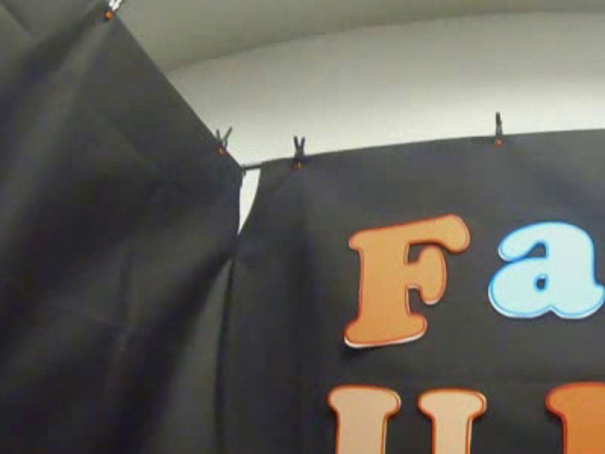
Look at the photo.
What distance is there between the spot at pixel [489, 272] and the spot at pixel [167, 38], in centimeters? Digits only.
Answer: 243.1
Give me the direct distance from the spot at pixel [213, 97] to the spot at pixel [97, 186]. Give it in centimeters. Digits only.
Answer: 158.3
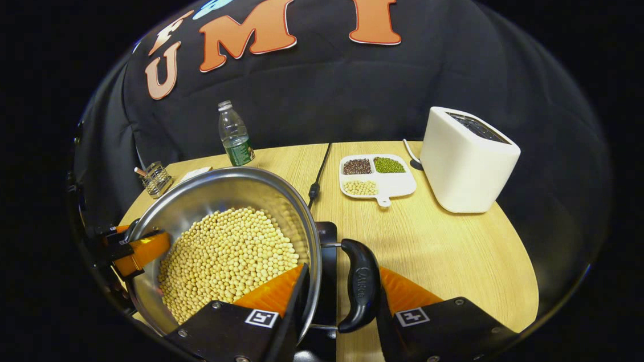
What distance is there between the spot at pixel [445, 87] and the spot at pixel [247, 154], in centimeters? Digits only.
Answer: 60.7
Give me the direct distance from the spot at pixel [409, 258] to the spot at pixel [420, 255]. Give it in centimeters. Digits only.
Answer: 1.9
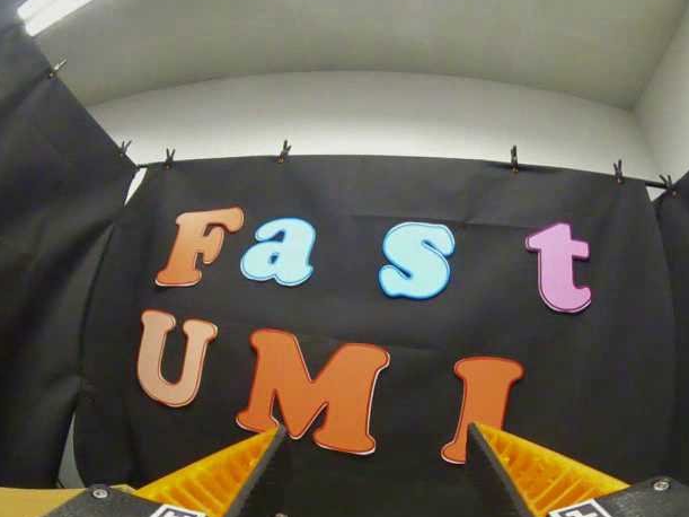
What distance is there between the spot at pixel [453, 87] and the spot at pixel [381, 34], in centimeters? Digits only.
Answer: 53.7
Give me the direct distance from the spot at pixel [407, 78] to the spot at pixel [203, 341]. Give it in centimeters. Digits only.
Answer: 193.4
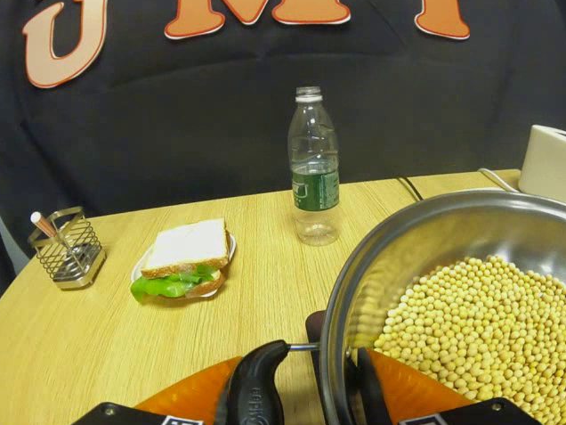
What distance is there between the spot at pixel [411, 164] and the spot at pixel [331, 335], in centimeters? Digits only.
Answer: 56.8
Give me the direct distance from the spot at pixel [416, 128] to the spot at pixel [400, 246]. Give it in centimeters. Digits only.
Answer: 47.4
